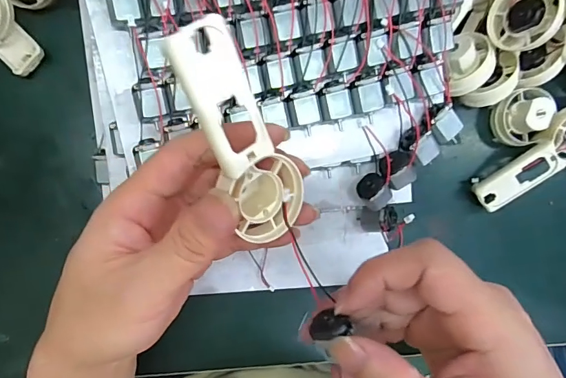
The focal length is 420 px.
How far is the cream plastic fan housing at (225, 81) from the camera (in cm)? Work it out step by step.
Edge pixels: (196, 21), (282, 236)
Physical size ≈ 9.4 cm
Size in the image = √((282 - 196)² + (236 - 21)²) = 232 px
Depth = focal length · physical size / size in the image = 420 · 9.4 / 232 = 17.0 cm
